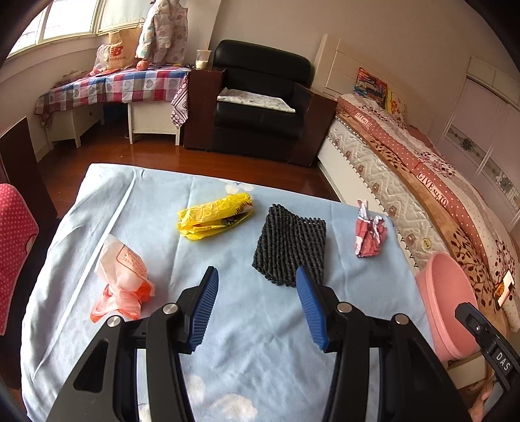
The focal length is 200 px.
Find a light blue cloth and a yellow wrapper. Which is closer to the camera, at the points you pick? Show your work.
Light blue cloth: at (257, 365), depth: about 14.2 cm
Yellow wrapper: at (199, 221), depth: about 21.0 cm
Comparison: 14.2 < 21.0
Closer to the camera: light blue cloth
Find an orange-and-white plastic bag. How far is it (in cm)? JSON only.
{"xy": [120, 267], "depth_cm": 13.3}
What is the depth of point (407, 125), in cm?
156.7
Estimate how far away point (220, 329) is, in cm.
15.9
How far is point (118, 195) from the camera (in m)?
0.215
